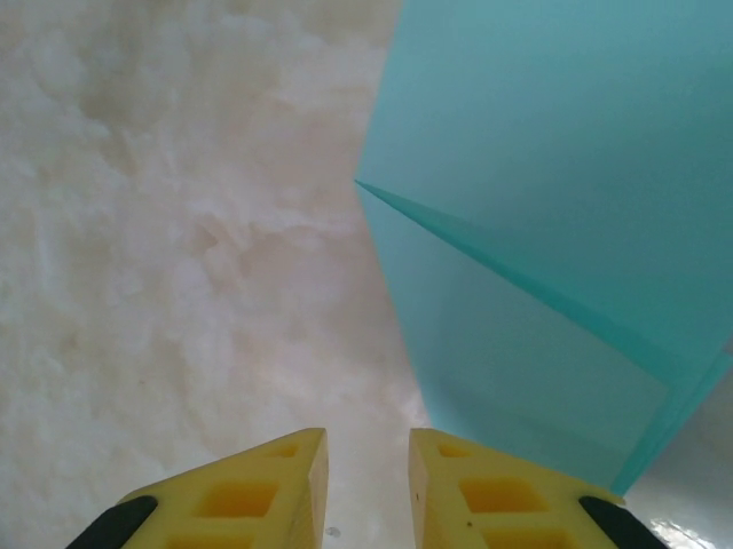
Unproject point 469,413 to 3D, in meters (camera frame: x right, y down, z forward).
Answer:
(0.026, 0.034, 0.112)

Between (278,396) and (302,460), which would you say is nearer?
(302,460)

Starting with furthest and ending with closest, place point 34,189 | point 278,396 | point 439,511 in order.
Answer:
point 34,189
point 278,396
point 439,511

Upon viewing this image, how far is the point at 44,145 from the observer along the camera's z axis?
216 millimetres

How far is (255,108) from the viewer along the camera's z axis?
0.15 meters

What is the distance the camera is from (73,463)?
0.738 feet

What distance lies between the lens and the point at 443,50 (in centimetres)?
11.1

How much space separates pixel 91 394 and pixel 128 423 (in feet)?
0.10

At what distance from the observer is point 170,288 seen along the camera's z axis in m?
0.18

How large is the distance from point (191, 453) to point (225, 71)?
0.476 ft

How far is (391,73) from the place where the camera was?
0.401ft

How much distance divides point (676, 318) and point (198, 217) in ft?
0.49

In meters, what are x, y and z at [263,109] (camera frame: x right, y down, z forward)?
(-0.034, -0.056, 0.147)

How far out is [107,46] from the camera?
186 mm

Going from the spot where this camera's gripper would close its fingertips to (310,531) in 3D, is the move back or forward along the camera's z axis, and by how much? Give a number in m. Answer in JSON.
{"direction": "back", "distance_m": 0.020}

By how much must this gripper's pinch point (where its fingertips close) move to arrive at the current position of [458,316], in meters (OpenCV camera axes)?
(0.022, -0.026, 0.018)

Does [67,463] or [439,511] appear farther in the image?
[67,463]

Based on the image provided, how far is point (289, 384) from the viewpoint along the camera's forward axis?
15.1 centimetres

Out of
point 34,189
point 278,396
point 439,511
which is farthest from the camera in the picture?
point 34,189

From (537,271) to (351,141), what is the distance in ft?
0.21

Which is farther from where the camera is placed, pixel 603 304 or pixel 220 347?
pixel 220 347

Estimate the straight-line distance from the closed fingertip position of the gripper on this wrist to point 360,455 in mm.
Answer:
49

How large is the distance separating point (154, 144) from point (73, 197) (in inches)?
2.46

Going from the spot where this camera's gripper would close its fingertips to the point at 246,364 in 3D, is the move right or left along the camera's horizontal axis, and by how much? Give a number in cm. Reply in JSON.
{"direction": "left", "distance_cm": 4.3}

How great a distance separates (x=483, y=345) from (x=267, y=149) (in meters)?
0.09

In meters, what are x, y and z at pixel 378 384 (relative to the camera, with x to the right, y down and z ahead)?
(0.003, 0.031, 0.134)

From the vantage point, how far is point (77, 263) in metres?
0.21
